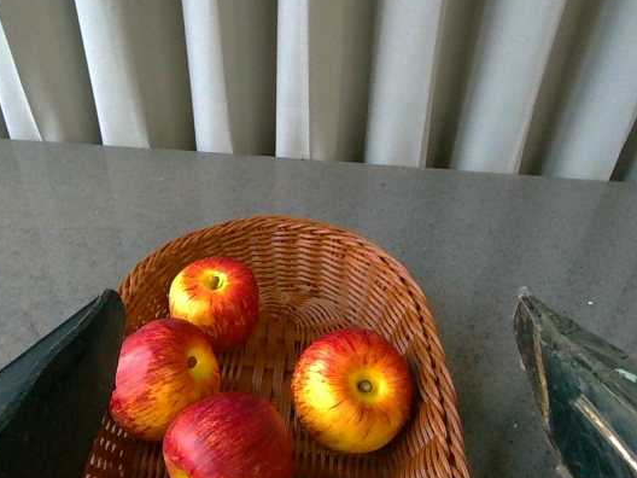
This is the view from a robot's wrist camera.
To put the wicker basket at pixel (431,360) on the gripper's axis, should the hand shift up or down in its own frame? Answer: Down
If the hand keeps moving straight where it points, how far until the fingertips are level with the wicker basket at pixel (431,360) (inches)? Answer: 5.3 inches
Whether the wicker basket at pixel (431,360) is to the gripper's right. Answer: Yes
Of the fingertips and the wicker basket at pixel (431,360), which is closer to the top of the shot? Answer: The fingertips
